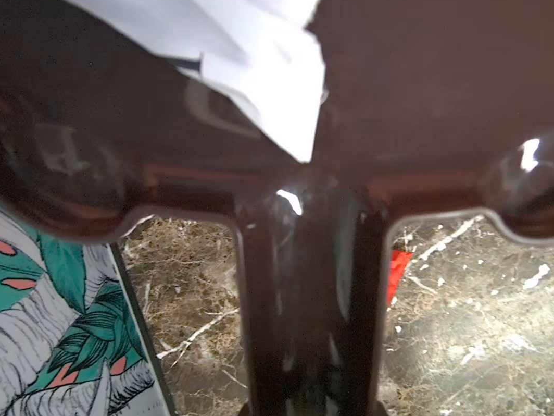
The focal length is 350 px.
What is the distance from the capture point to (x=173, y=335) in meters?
0.487

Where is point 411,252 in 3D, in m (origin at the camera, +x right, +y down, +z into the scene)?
(0.151, 0.046, 0.378)

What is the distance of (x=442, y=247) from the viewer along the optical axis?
0.367m

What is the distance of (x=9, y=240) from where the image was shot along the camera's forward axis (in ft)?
1.487

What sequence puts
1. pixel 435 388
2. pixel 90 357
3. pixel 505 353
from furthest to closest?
pixel 90 357
pixel 435 388
pixel 505 353

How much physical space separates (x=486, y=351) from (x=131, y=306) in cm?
49.2

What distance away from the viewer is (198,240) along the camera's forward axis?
1.539ft

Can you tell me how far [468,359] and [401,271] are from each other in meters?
0.115

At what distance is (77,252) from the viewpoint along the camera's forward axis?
526 mm

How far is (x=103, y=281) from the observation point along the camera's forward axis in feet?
1.792

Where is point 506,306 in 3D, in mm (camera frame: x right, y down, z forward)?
(246, 98, 347)

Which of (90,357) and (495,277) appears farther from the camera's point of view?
(90,357)

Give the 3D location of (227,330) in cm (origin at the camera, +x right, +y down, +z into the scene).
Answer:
(-6.2, 14.8, 45.9)

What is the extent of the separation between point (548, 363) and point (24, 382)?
0.561 meters

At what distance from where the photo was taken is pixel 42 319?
0.449 metres

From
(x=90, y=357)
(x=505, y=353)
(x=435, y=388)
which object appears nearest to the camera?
(x=505, y=353)

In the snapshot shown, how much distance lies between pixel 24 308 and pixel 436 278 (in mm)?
472

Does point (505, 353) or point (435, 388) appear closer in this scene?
point (505, 353)

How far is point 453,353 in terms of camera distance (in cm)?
36.6

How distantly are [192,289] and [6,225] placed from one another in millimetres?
227

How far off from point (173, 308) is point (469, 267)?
14.72 inches

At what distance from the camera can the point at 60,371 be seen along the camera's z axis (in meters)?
0.443

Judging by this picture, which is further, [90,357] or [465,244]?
[90,357]
